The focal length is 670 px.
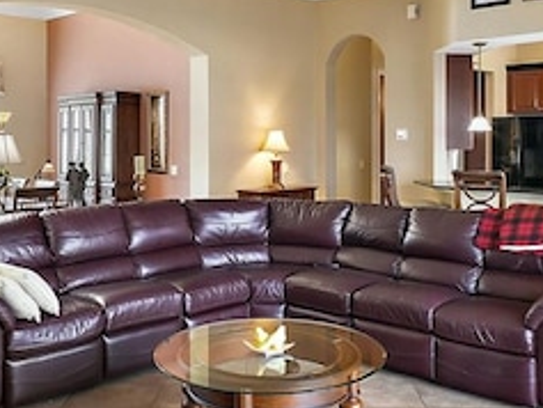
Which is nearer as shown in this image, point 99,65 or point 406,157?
point 406,157

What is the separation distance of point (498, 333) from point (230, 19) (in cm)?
491

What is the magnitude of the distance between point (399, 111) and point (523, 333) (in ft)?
14.2

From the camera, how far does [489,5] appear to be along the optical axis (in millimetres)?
6030

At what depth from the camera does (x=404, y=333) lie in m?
4.09

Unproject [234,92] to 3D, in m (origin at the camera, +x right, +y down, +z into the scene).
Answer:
(-0.41, -1.28, 7.49)

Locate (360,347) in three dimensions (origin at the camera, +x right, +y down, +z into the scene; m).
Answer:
(0.43, 0.68, 3.28)

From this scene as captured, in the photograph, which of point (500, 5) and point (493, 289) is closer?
point (493, 289)

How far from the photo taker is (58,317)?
378cm

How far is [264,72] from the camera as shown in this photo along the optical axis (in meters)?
7.81

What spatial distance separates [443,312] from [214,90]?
418 centimetres

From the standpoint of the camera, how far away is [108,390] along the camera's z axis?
3951mm

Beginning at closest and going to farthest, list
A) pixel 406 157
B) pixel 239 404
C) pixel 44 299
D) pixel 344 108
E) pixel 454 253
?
pixel 239 404 → pixel 44 299 → pixel 454 253 → pixel 406 157 → pixel 344 108

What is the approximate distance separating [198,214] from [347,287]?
1.41 m

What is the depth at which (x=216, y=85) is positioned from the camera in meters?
7.30

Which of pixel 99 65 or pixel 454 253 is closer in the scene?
pixel 454 253

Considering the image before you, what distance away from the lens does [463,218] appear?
4.56 m

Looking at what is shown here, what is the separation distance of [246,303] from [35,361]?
1489 millimetres

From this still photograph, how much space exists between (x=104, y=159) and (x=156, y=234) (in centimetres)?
401

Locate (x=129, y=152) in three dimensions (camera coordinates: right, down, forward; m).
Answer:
(-1.82, -0.69, 8.58)

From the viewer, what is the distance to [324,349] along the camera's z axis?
3.27 meters

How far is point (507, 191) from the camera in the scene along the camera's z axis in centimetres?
563

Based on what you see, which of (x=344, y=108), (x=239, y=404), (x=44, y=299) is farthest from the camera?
(x=344, y=108)
